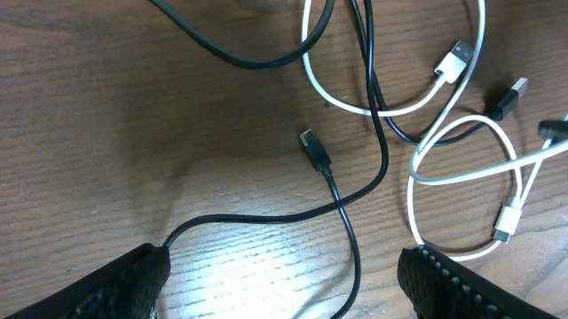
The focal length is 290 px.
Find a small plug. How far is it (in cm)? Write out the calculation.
Position in the image: (316, 153)
Opposite edges: (305, 132), (327, 172)
Apparent size = sqrt((327 - 305)**2 + (172 - 132)**2) = 46 px
Real size ~ 2.6 cm
Distance = focal length * real size / apparent size = 290 * 2.6 / 46 = 16.4 cm
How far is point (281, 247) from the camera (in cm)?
16.3
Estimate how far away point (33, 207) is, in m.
0.14
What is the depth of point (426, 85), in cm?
17.9
